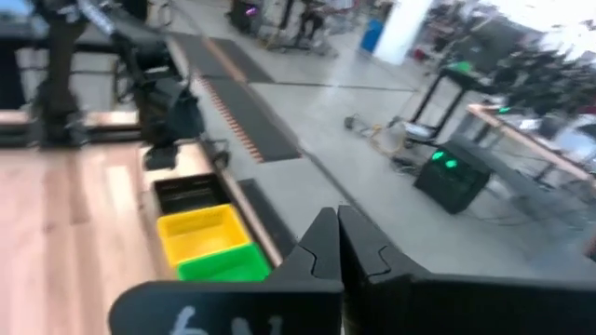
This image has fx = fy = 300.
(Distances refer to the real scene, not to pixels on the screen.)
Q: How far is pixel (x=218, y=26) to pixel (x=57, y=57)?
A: ~5.25 meters.
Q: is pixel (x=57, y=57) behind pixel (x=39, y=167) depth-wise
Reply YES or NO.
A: NO.
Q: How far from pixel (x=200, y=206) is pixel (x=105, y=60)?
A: ~3.06 meters.
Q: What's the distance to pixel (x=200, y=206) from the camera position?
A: ~0.74 meters.
